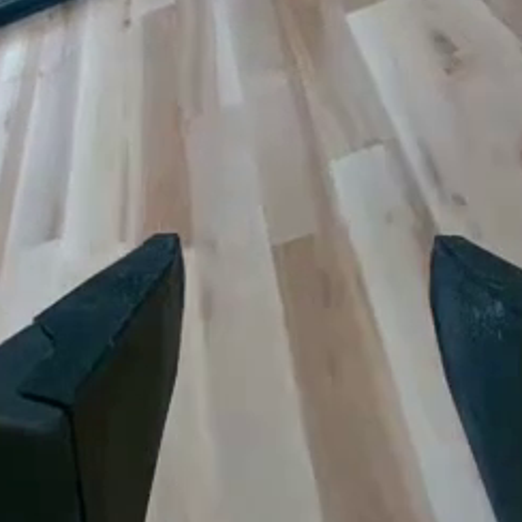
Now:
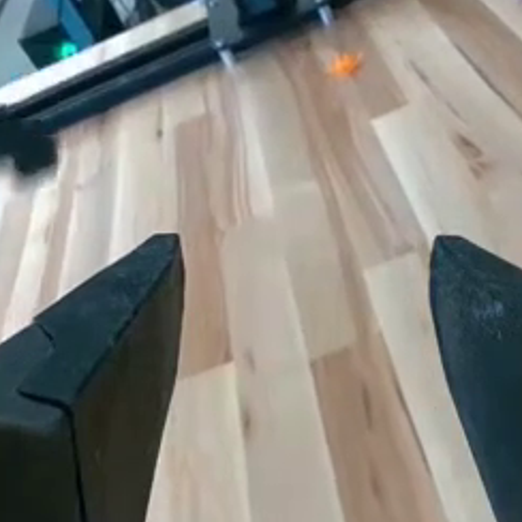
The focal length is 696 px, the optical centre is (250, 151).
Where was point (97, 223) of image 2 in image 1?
[59, 109]
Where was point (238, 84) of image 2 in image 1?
out of view
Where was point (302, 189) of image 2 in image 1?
[271, 80]
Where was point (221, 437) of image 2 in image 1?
hidden
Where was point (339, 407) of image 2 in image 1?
[298, 291]
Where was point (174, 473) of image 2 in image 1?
hidden
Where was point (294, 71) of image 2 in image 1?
out of view
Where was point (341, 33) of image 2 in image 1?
out of view
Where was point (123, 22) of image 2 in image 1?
out of view
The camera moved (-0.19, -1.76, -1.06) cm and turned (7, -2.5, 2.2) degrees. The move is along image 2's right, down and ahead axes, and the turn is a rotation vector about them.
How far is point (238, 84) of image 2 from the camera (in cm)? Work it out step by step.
Same point in image 1: out of view, so can't triangulate
Depth by eye: about 65.9 cm
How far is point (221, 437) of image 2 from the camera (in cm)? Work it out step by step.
Same point in image 1: hidden, so can't triangulate
Depth by eye: about 37.1 cm
